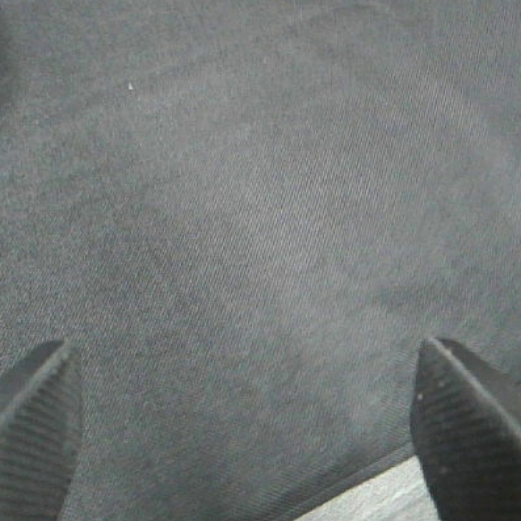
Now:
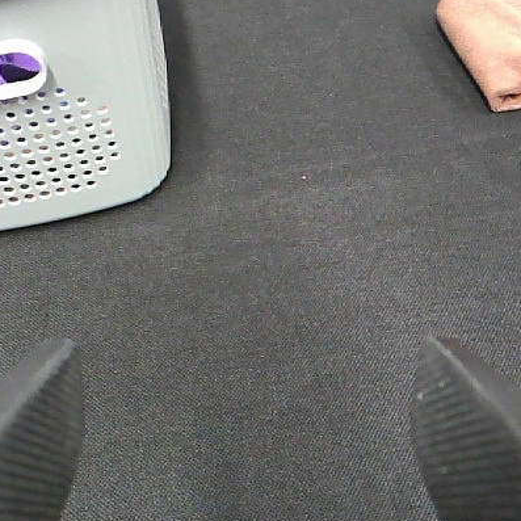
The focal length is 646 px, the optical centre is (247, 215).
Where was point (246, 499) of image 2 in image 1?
[127, 437]
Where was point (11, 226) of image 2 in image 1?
out of view
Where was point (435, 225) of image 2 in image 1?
[273, 117]
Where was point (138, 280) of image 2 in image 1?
out of view
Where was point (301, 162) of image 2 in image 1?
[124, 70]
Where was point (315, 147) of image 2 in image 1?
[137, 51]
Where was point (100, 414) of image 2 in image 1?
out of view
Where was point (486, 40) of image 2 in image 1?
out of view
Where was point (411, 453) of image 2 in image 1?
[283, 351]
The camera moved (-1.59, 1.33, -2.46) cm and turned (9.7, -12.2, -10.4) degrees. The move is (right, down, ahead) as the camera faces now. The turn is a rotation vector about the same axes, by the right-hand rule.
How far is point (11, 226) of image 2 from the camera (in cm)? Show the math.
Match in image 1: out of view, so can't triangulate
Depth by eye ≈ 45.6 cm
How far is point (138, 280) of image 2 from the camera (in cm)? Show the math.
Match in image 1: out of view, so can't triangulate
Depth by eye ≈ 43.4 cm
